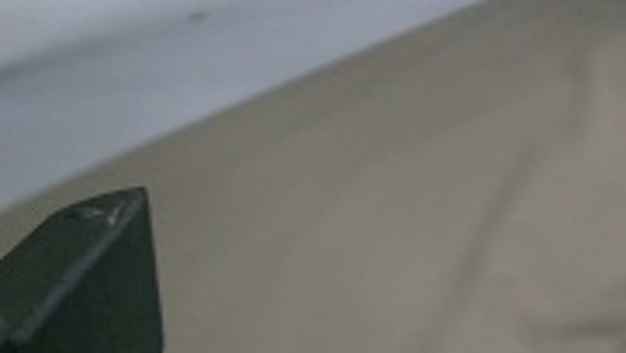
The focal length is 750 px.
- Work out how far the trouser leg at <420, 212> is from the camera's viewpoint.
A: 9.5 inches
B: 21.5 inches
C: 32.3 inches
D: 14.3 inches
- A
- Checking: how far is the spot at <389, 178> from my camera right now?
A: 1.0 inches
B: 4.6 inches
C: 10.1 inches
D: 2.1 inches
- C
- In this image, which is closer: the spot at <326, 19> or the spot at <617, 288>?
A: the spot at <617, 288>
B: the spot at <326, 19>
- A
- Depth of the spot at <427, 223> minus depth of the spot at <454, 330>?
A: 1.3 inches
B: 2.2 inches
- A
- Estimate how far the spot at <326, 19> lies from the trouser leg at <420, 212> in the physical scene.
A: 10.0 inches
B: 19.5 inches
C: 5.2 inches
- C
- the spot at <596, 188> further than 21 inches from cam
A: No
B: Yes
- A
- Please report the distance between the lens and the spot at <437, 178>.
A: 105.9 inches
B: 48.2 inches
C: 10.0 inches
D: 22.0 inches
- C
